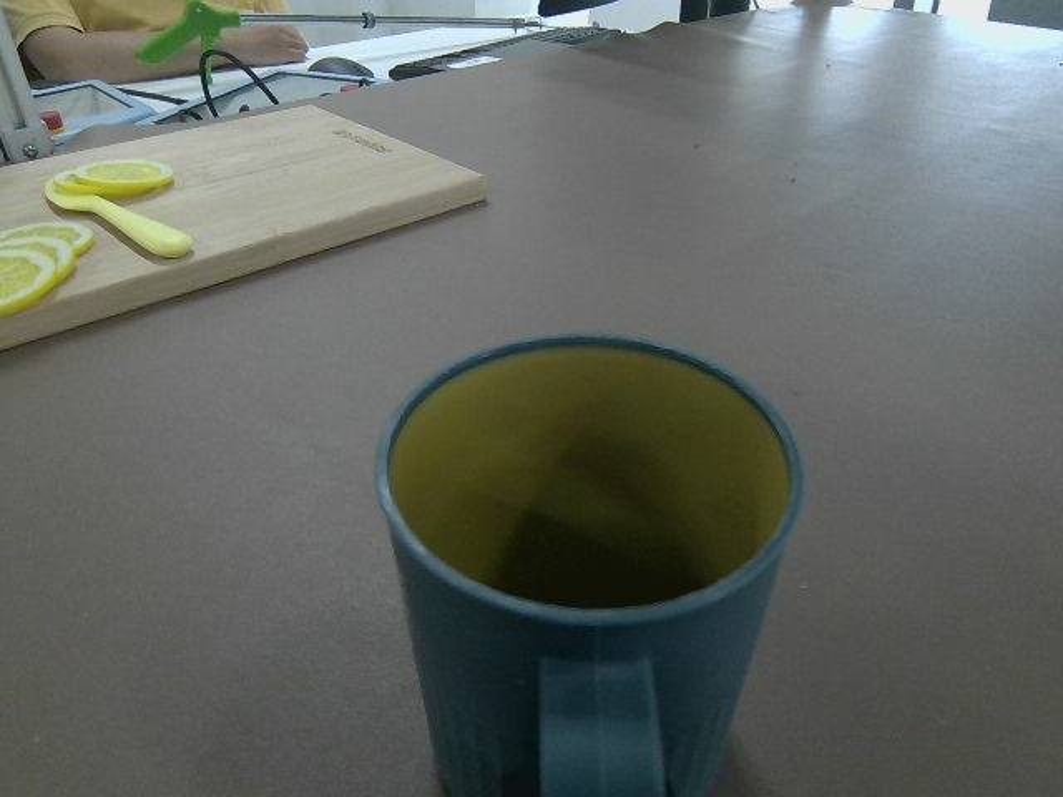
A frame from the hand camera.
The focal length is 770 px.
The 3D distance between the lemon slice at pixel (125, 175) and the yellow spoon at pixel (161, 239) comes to 113 mm.
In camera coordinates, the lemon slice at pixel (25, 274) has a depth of 372 mm.
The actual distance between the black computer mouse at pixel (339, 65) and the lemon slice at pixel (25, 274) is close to 913 mm.
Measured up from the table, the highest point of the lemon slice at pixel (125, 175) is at 30 mm.
